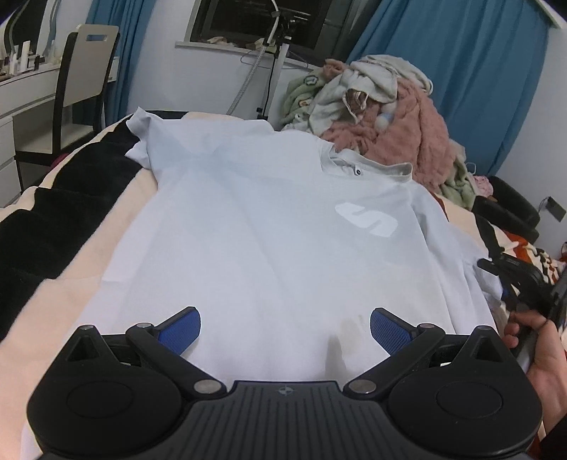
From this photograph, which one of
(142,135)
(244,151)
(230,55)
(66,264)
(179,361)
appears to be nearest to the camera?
(179,361)

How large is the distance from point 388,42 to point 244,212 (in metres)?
1.527

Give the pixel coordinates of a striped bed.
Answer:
(52, 219)

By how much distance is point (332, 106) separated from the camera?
1010 millimetres

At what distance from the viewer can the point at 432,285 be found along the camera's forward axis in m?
0.281

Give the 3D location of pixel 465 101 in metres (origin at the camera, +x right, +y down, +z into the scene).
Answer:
(1.184, -0.977, 1.250)

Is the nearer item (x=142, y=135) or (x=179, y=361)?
(x=179, y=361)

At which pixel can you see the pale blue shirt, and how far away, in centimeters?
(269, 241), 26.2 centimeters

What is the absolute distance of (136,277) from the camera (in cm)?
18.3

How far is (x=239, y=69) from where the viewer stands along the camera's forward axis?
1244mm

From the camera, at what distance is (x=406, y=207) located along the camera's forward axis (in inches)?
16.68

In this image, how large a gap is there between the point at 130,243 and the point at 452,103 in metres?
1.863

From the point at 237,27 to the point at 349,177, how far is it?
147.1 cm

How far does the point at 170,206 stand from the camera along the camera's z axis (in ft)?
0.828

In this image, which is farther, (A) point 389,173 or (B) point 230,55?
(B) point 230,55

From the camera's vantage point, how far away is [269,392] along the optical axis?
5.9cm

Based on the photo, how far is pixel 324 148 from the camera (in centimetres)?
46.7

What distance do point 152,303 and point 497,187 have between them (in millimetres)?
2105

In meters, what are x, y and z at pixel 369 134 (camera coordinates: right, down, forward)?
(0.352, -0.486, 1.012)
